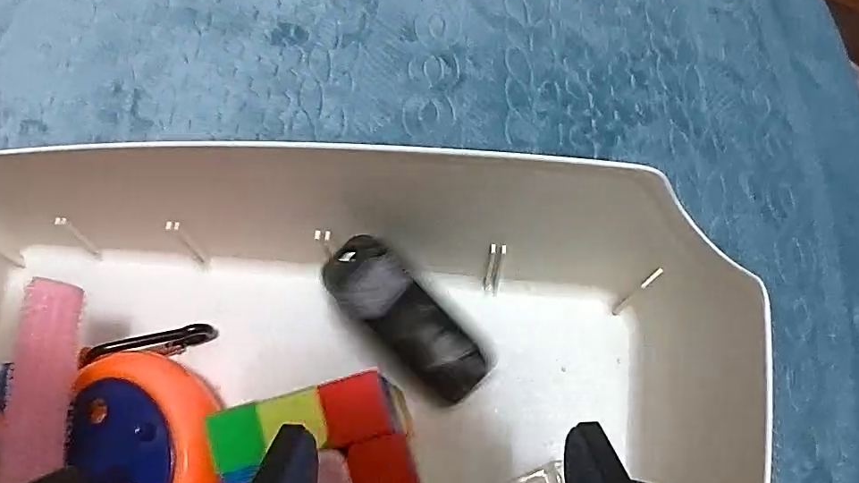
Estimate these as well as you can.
Tapping the bin at (720,306) on its right edge sends it which way, away from the centre or toward the centre of the image?
A. toward the centre
B. away from the centre
A.
With y measured upward from the image's bottom edge, which of the colourful puzzle cube at (364,466) or the black cylinder at (402,318) comes first when sorting by y ascending?
A. the black cylinder
B. the colourful puzzle cube
B.
